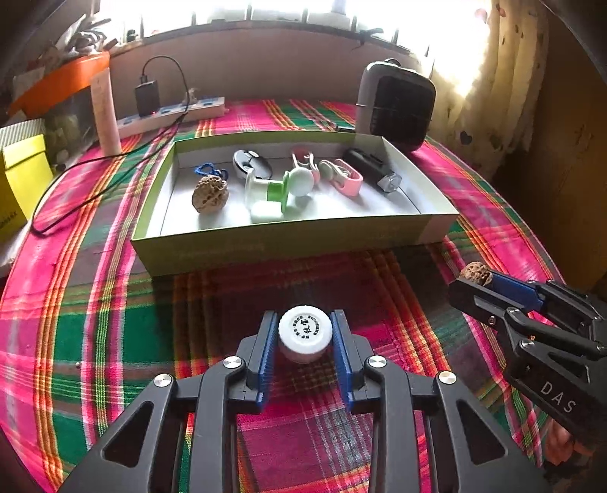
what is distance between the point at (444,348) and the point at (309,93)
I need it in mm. 637 mm
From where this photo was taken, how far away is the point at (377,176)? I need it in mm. 219 mm
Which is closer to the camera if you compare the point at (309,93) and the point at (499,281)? the point at (499,281)
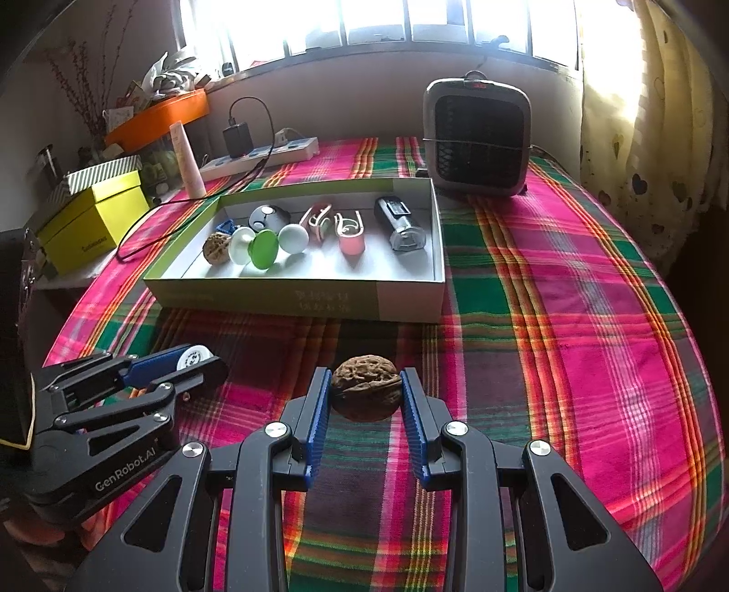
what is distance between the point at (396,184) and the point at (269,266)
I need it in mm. 140 mm
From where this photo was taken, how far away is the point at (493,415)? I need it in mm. 128 mm
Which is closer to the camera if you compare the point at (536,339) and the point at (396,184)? the point at (536,339)
